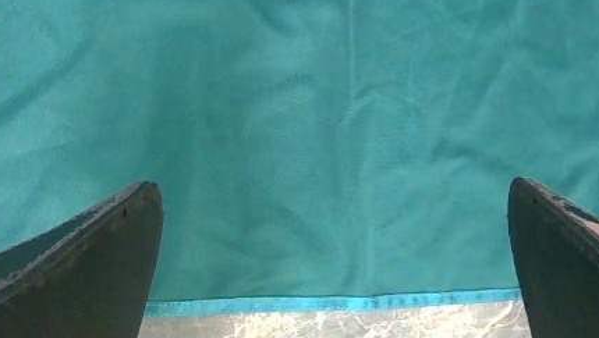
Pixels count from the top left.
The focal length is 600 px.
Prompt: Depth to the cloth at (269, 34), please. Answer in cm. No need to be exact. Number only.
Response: 34

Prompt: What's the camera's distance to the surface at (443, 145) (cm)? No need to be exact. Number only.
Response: 39

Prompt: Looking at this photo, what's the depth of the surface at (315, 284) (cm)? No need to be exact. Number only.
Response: 36

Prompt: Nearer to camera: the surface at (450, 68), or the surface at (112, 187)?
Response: surface at (112, 187)

